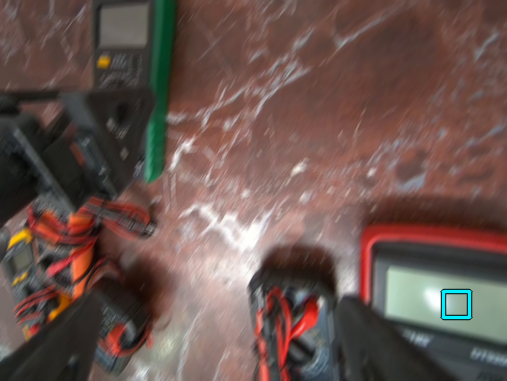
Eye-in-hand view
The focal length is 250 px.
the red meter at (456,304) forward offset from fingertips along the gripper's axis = 0.034 m
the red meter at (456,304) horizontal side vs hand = right
